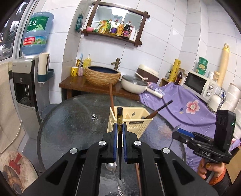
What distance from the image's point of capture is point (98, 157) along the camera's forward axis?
6.6 cm

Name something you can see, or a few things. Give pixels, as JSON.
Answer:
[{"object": "black chopstick", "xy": [119, 135]}]

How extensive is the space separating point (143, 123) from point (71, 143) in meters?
0.283

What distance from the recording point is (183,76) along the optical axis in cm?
99.1

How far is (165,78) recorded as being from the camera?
129.8 centimetres

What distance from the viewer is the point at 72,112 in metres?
0.451

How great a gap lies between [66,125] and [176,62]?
141.1 centimetres

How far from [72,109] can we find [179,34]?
1744 millimetres

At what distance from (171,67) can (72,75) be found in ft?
4.684

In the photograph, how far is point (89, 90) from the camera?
0.780m

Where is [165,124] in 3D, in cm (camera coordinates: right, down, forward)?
(31.8, 16.2, 57.4)

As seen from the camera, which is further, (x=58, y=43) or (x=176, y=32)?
(x=176, y=32)

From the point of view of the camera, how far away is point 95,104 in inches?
23.07

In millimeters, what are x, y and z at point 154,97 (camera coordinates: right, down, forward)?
(338, -38, 886)

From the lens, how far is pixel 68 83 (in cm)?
74.8

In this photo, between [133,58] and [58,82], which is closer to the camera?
[58,82]

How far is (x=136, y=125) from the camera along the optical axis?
11.66 inches

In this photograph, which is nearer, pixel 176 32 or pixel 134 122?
pixel 134 122
